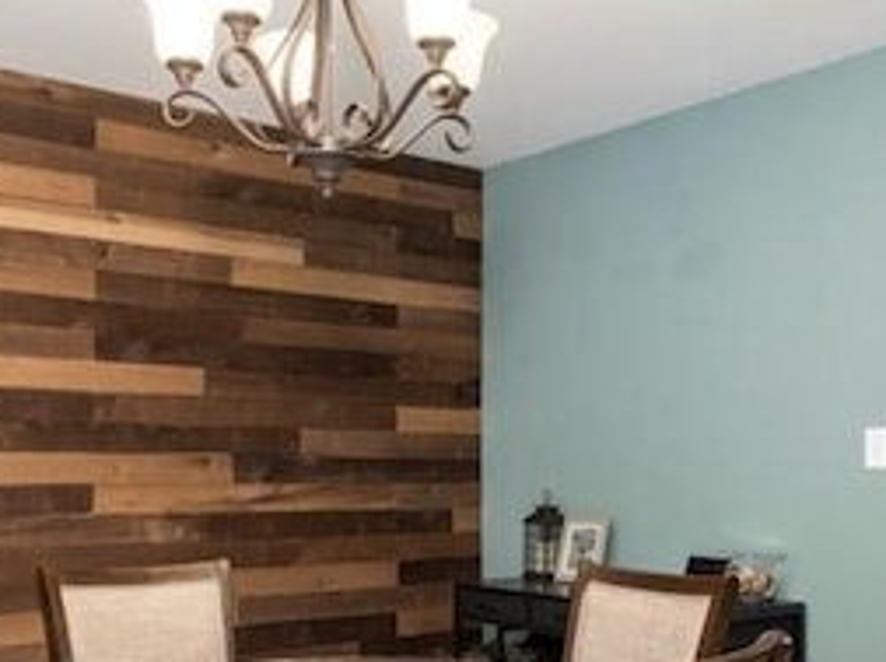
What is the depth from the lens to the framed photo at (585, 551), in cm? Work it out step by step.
Edges: (571, 519), (571, 583)
Real size parallel to the image plane ≈ 23.5 cm
Size in the image = 583 − 519 = 64 px
Focal length ≈ 1200 px
Distance from the camera = focal length × real size ÷ size in the image = 1200 × 23.5 ÷ 64 = 440.6 cm
